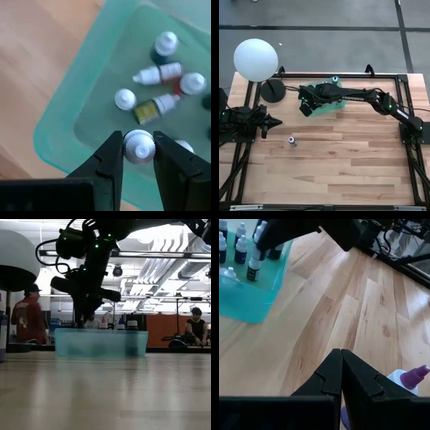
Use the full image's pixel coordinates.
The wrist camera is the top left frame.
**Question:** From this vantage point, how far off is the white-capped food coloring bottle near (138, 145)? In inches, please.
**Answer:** Approximately 3.4 inches.

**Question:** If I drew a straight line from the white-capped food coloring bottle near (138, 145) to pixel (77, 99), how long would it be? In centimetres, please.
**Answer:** Somewhere around 12.9 centimetres.

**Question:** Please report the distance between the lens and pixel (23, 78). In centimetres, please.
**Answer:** The depth is 21.2 centimetres.

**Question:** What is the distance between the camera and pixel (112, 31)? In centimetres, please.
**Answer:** That's 20.9 centimetres.

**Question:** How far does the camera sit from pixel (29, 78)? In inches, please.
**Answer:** Somewhere near 8.3 inches.

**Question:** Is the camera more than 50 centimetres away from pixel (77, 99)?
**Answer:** Nope.

